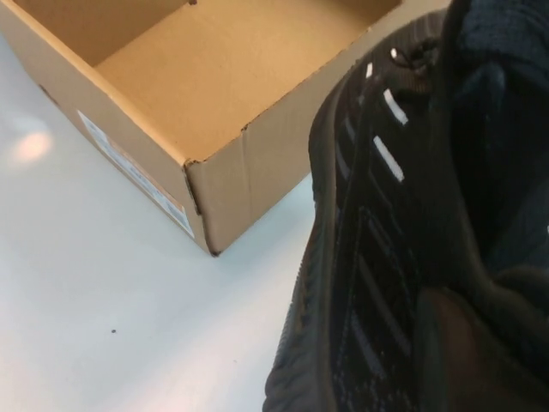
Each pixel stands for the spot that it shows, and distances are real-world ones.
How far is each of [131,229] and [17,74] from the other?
0.189 m

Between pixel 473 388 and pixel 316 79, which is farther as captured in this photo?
pixel 316 79

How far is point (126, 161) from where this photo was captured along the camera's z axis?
1.167 ft

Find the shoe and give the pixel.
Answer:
(377, 257)

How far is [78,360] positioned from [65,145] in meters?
0.174

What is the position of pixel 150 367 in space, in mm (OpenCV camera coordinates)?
(-79, 99, 344)

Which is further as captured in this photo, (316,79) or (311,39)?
(311,39)

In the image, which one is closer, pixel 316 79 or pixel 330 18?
pixel 316 79

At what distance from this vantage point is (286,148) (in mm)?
332

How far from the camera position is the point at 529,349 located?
0.288ft

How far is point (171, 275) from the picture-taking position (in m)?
0.371

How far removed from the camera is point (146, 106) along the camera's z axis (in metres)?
0.436

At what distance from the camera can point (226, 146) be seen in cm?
26.9

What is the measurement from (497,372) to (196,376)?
290 millimetres

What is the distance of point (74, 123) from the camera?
40.8cm

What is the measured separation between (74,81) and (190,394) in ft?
0.681

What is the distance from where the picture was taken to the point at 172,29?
1.547 ft

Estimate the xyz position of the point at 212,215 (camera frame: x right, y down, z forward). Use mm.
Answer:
(-36, -2, 313)
